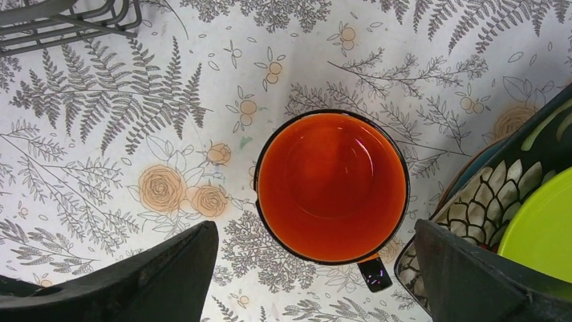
The orange mug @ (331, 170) sits thirteen centimetres from the gripper's fingertips.
